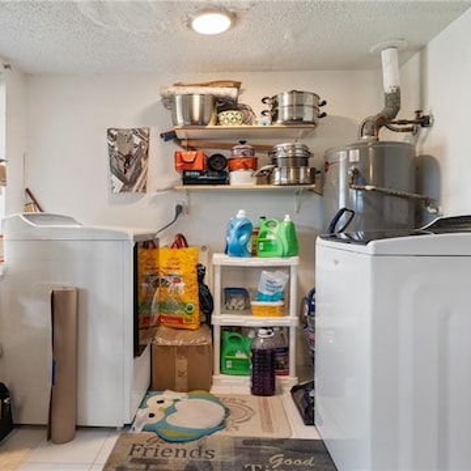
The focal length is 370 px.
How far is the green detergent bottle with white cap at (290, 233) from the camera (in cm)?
243.4
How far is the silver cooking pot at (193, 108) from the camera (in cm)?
244.0
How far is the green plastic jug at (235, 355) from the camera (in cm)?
244.5
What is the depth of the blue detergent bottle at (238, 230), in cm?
243.6
